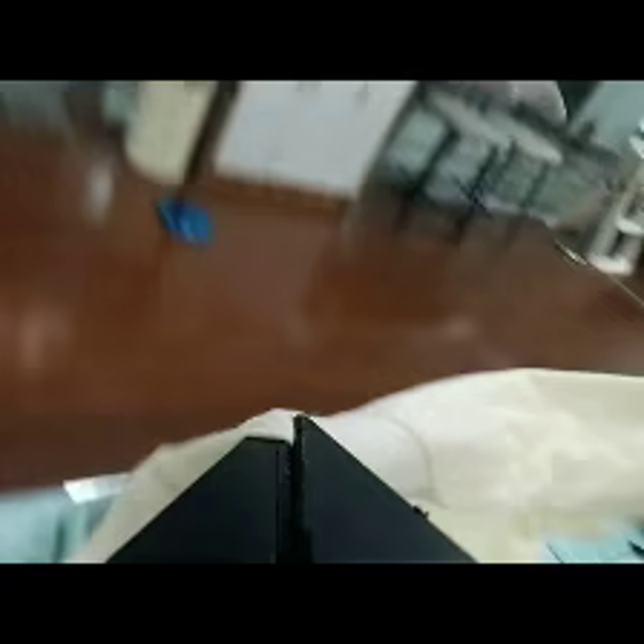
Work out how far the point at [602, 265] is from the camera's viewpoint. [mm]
around 3140 millimeters
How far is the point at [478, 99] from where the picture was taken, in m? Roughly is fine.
around 2.63 meters
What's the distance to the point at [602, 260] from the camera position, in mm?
around 3121 millimeters
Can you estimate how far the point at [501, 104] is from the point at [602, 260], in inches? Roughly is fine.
around 36 inches
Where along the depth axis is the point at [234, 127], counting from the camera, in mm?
around 2245 millimeters
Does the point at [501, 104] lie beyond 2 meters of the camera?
yes
